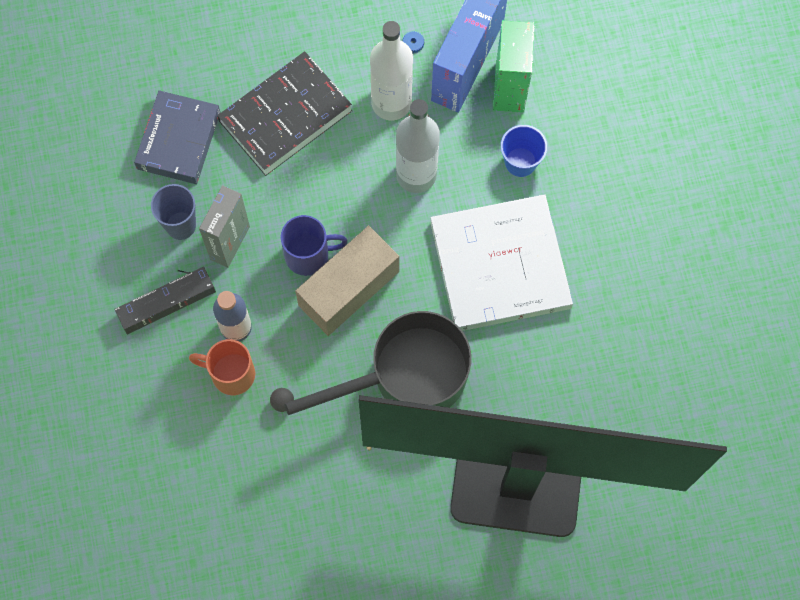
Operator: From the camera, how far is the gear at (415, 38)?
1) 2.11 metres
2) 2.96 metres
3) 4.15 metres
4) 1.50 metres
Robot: 2) 2.96 metres
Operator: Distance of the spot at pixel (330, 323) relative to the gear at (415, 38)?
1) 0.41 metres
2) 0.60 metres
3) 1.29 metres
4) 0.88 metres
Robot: 2) 0.60 metres
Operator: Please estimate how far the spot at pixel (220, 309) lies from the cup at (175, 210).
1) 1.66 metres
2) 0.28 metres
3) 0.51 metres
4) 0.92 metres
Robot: 2) 0.28 metres
